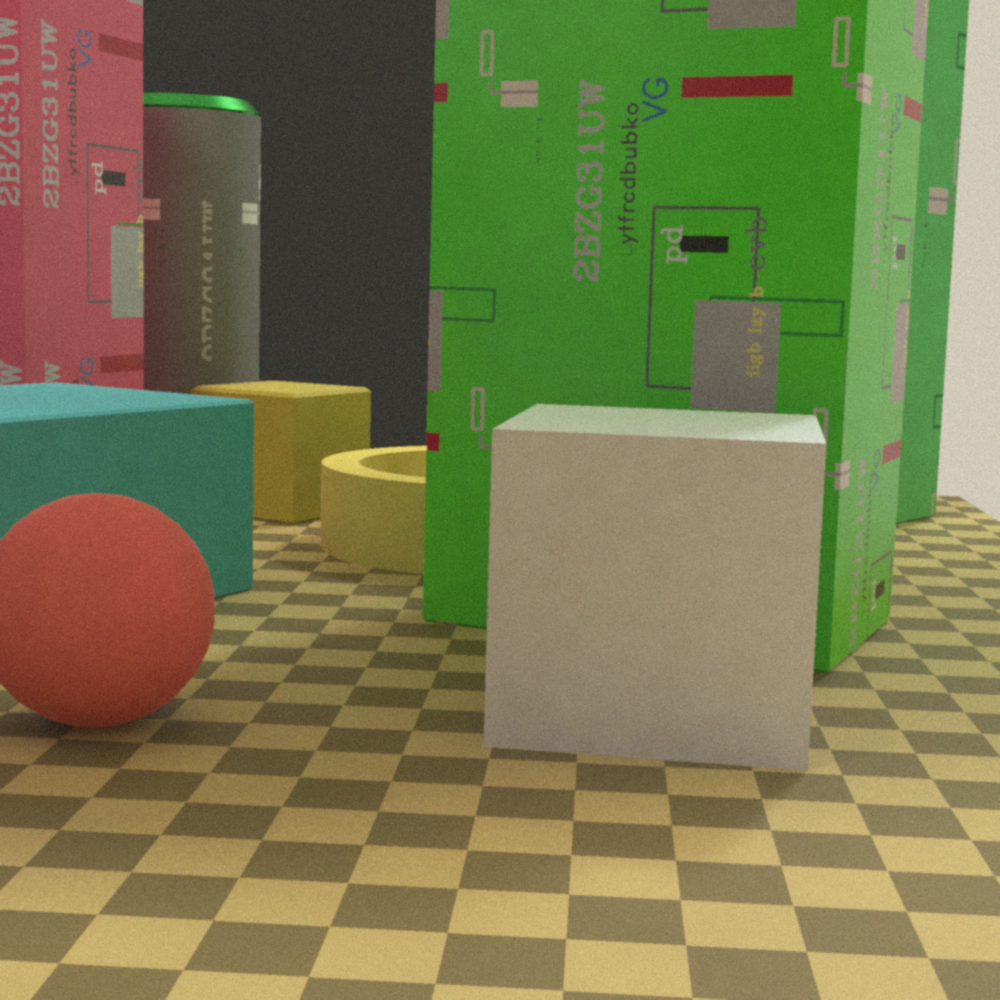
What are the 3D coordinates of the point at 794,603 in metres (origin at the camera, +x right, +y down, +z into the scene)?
(0.047, 0.017, 0.264)

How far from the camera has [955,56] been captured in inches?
21.00

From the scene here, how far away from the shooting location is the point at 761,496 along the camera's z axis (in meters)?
0.263

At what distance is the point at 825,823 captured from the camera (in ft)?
0.794

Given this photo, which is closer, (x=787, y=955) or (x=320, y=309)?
(x=787, y=955)

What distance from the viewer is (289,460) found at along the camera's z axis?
0.500m

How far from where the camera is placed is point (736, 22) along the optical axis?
325 millimetres

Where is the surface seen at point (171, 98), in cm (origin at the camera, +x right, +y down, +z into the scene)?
(-10.8, -13.2, 54.0)

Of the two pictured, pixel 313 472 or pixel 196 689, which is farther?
pixel 313 472

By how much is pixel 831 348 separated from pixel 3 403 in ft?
0.593

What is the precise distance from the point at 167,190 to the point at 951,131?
25.8 cm

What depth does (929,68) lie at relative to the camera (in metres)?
0.521

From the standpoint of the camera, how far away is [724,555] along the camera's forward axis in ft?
0.870

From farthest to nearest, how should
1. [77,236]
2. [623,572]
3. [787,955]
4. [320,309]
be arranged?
[320,309]
[77,236]
[623,572]
[787,955]

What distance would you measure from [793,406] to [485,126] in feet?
0.294

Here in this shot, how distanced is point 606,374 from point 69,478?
116 mm

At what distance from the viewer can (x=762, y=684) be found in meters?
0.267
